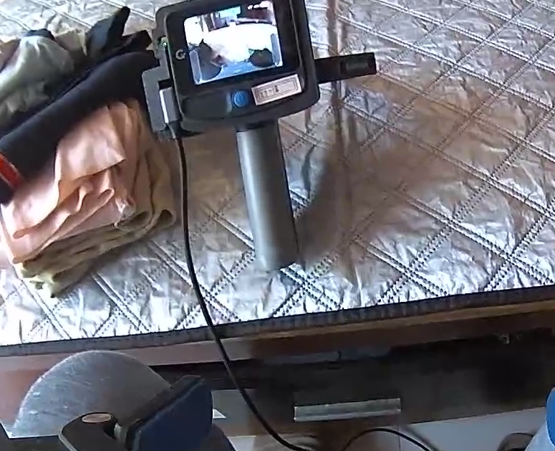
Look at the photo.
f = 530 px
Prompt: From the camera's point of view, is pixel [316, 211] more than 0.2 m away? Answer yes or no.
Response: Yes

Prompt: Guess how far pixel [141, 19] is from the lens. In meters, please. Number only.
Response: 0.622

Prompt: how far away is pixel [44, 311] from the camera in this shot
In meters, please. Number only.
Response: 0.404

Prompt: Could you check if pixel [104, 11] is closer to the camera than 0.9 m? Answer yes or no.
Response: Yes

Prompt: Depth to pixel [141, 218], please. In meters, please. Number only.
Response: 0.407

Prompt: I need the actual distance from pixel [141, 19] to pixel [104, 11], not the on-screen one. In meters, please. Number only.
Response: 0.092

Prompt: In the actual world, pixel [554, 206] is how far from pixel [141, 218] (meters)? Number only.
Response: 0.314

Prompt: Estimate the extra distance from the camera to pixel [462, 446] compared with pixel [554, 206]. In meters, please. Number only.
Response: 0.270

